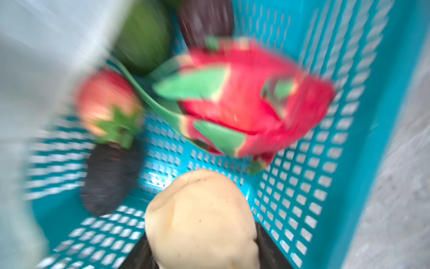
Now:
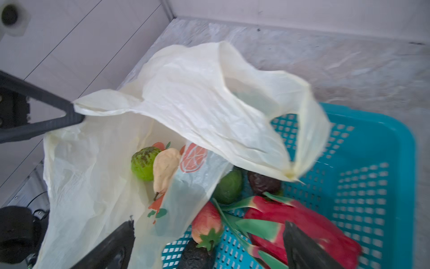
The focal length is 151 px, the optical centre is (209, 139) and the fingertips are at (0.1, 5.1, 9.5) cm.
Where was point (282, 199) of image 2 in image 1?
[233, 39]
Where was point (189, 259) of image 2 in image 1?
[96, 163]
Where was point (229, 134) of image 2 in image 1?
out of view
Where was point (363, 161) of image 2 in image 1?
out of view
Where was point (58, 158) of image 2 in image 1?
out of view
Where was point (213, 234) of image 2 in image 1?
[121, 118]
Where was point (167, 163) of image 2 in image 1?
out of view
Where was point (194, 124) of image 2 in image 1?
out of view
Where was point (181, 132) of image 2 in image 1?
out of view
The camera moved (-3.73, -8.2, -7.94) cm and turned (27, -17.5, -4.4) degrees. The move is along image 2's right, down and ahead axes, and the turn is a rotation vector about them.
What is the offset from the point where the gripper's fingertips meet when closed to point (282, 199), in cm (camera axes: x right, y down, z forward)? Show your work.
Match in image 1: (233, 39)
Lens distortion: small, but non-square pixels can throw off triangulation
Estimated depth ≈ 21.1 cm
Right of the camera ≈ 10.2 cm
Down from the camera ≈ 7.8 cm
Offset = (right, down, depth) − fingertips = (10.2, 7.8, 21.1) − (0.1, 5.1, 9.5) = (10.1, 2.7, 11.6) cm
Between the fingers? no
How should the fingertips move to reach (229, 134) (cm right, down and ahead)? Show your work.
Match in image 1: out of view, so can't triangulate
Estimated depth ≈ 13.3 cm
Right of the camera = (x − centre x) × depth ÷ focal length = (229 − 209) × 13.3 ÷ 151 = 1.8 cm
Down from the camera = (y − centre y) × depth ÷ focal length = (134 − 139) × 13.3 ÷ 151 = -0.4 cm
Offset = (right, down, depth) − fingertips = (1.8, -0.4, 13.3) − (0.1, 5.1, 9.5) = (1.7, -5.5, 3.8) cm
Between the fingers? no
